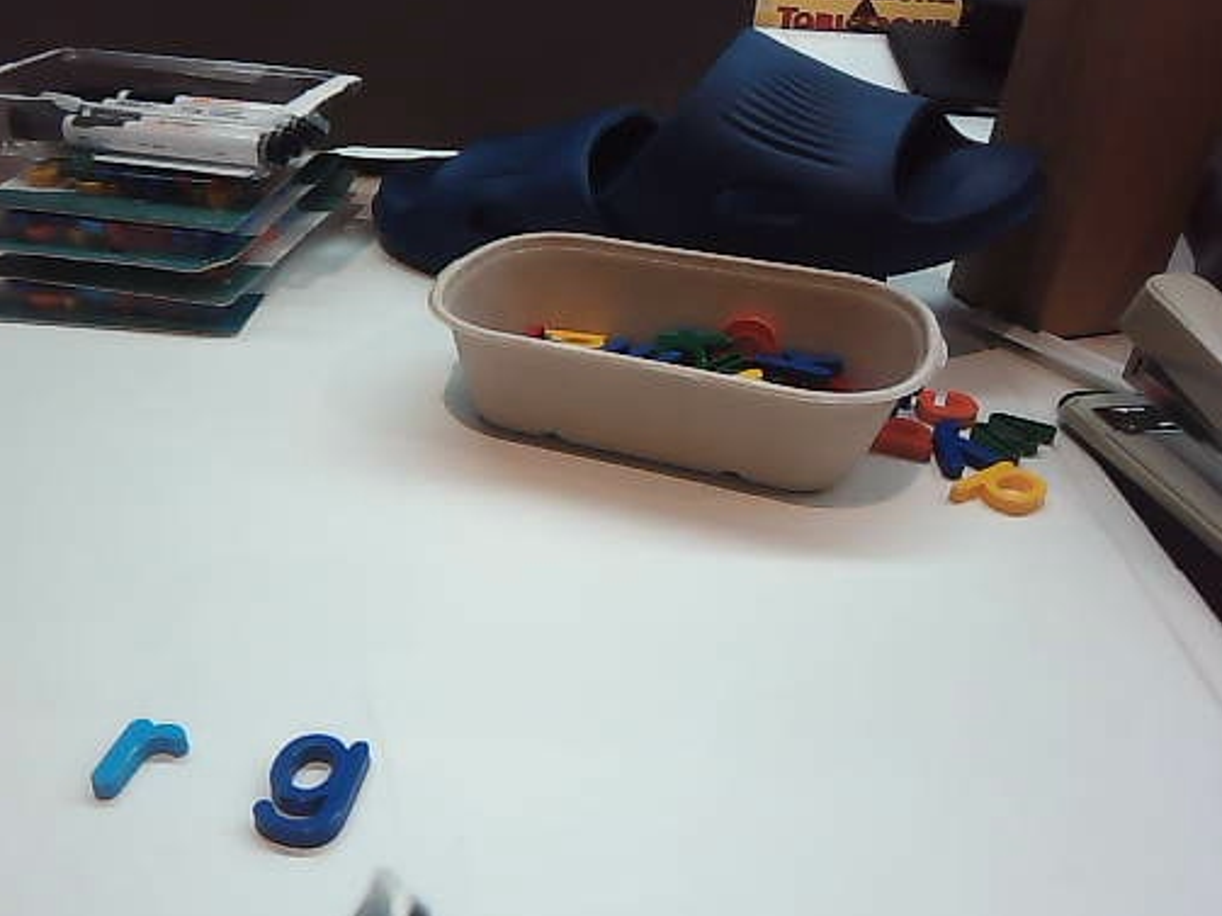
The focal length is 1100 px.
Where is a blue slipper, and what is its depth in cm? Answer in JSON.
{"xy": [788, 159], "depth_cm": 46.8}
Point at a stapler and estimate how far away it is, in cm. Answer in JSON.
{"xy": [1181, 433], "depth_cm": 42.1}
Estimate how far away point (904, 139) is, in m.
0.48
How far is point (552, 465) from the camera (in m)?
0.42
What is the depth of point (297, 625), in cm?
33.7
